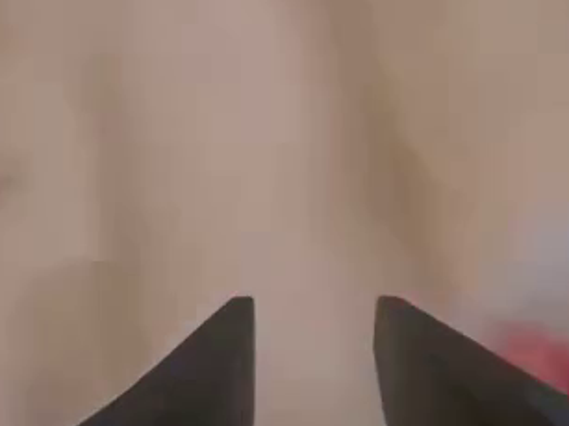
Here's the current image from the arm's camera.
pixel x=262, y=89 minus pixel x=362, y=291 depth:
4 centimetres
camera range to pixel x=456, y=189:
25 centimetres
pixel x=201, y=150 observed depth:
28 centimetres
camera depth of pixel x=19, y=41:
32 centimetres
camera range to pixel x=245, y=273:
26 centimetres
pixel x=360, y=391 distance to camera:
23 centimetres
